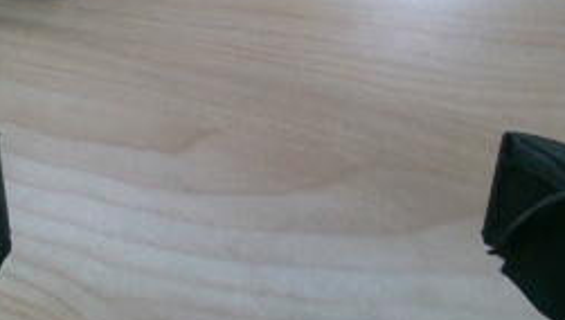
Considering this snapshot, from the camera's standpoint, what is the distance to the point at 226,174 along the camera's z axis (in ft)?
0.548

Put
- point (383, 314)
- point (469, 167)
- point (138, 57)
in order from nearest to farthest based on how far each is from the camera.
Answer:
1. point (383, 314)
2. point (469, 167)
3. point (138, 57)

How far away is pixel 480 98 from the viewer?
185 mm

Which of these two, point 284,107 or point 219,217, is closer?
point 219,217

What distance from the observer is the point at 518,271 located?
0.088 m

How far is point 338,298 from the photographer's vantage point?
14.8cm

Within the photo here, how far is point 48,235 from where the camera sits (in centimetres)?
15.4

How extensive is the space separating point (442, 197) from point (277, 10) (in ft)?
0.329

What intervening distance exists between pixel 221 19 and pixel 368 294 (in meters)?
0.123

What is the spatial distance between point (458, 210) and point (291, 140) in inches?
2.21

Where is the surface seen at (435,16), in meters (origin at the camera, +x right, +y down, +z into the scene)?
(0.061, -0.058, 0.205)

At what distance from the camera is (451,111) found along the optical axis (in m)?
0.182

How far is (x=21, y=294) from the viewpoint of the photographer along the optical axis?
144mm

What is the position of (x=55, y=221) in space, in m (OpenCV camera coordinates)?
(-0.076, 0.021, 0.156)

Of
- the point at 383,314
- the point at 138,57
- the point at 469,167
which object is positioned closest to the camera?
the point at 383,314

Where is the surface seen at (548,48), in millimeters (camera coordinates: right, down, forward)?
(98, -42, 197)

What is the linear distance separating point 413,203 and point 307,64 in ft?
0.216

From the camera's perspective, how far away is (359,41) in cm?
19.8

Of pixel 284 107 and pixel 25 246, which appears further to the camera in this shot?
pixel 284 107

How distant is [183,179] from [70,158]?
0.141ft

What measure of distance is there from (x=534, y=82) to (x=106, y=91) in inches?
6.22

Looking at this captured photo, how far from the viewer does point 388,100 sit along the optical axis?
0.184 meters

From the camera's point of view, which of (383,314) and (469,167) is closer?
(383,314)
